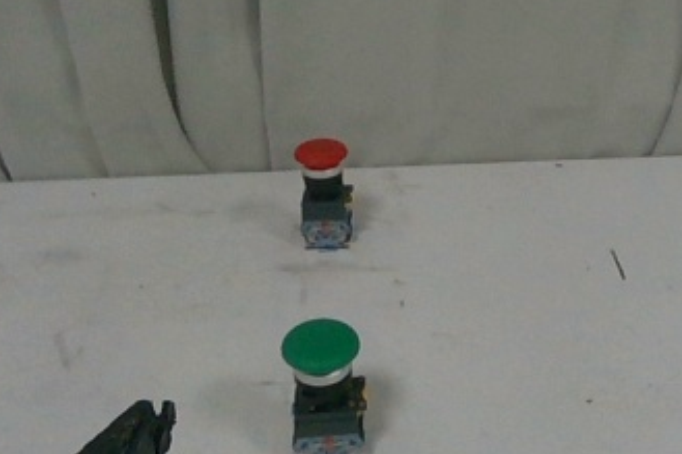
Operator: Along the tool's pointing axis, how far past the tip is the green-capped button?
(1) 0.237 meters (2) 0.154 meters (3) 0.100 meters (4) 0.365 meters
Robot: (1)
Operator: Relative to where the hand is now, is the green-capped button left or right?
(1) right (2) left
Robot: (2)
